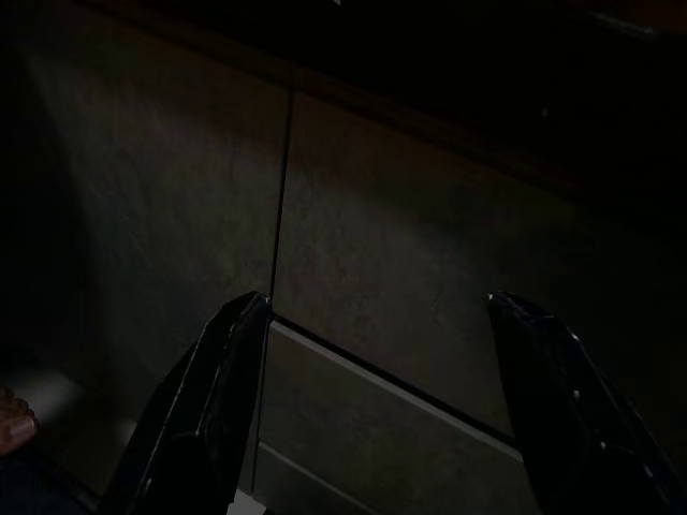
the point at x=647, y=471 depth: 6 cm
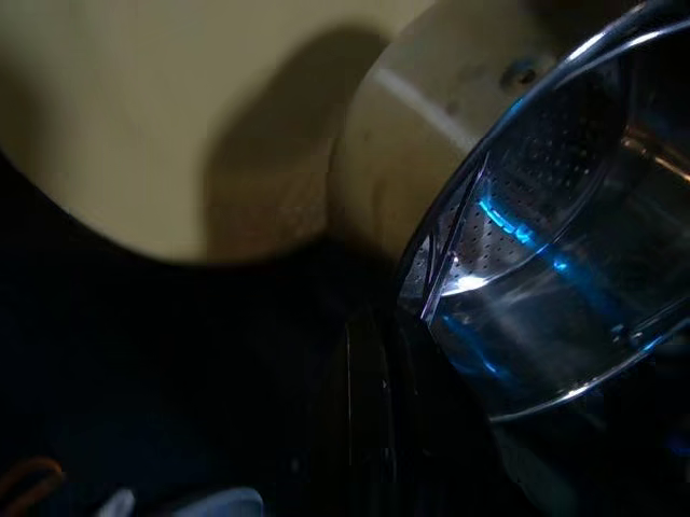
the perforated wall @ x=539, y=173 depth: 19 cm
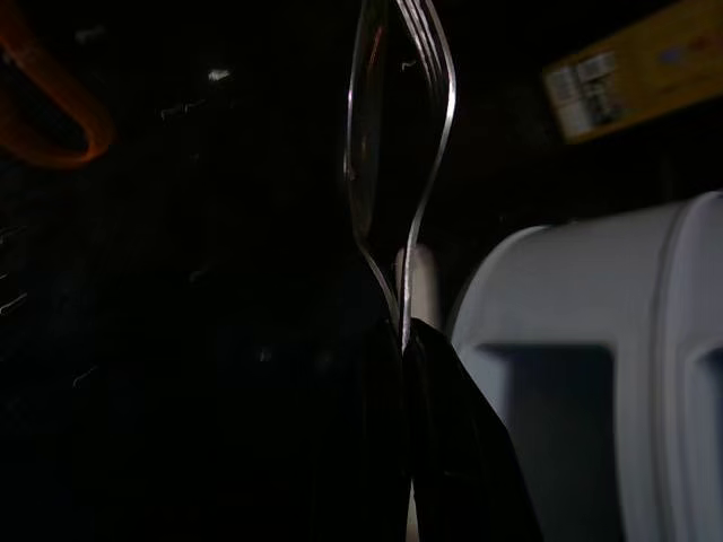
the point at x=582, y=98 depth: 33 cm
